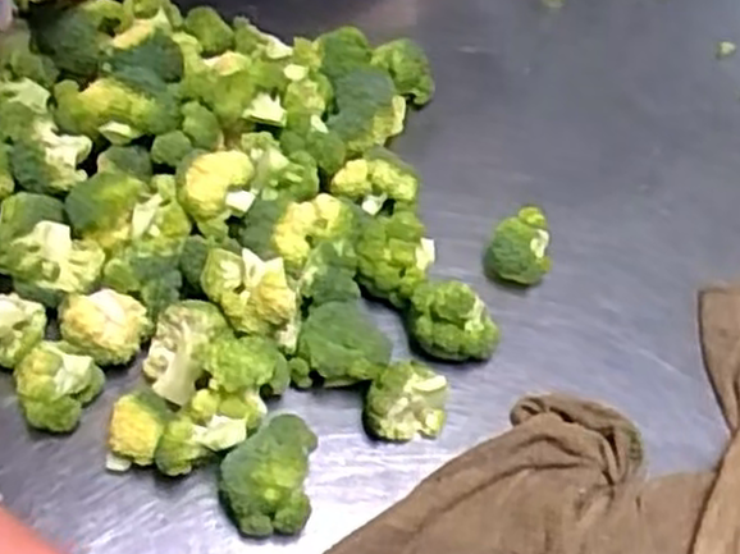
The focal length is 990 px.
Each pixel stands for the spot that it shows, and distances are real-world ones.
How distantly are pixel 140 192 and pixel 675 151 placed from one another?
15.84 inches

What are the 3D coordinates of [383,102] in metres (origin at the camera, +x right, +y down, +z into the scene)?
(0.009, -0.121, 0.685)

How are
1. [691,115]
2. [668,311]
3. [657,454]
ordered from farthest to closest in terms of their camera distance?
[691,115] → [668,311] → [657,454]

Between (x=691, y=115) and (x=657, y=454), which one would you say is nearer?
(x=657, y=454)

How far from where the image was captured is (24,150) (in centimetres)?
60.3

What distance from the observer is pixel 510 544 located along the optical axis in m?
0.549

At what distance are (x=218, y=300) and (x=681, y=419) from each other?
0.964ft

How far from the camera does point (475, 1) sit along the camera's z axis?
0.852 m

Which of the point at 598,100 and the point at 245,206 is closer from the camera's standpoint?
the point at 245,206

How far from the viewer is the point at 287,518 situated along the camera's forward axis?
1.729 ft

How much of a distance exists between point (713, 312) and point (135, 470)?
38.6 centimetres

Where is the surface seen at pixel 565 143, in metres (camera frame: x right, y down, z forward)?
(0.147, -0.100, 0.744)

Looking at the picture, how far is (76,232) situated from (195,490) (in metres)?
0.181

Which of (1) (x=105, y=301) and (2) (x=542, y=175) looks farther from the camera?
(2) (x=542, y=175)

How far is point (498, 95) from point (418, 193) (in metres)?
0.146

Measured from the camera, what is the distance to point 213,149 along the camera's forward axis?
2.059 ft

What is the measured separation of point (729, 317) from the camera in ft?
2.160

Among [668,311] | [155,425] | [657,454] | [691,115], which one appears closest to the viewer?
[155,425]

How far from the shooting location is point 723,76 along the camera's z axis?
0.804 m

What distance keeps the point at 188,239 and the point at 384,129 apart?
170 mm

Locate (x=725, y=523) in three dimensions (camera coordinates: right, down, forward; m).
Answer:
(0.193, 0.134, 0.540)

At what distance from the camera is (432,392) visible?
0.577m

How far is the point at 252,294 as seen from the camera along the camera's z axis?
1.801 ft
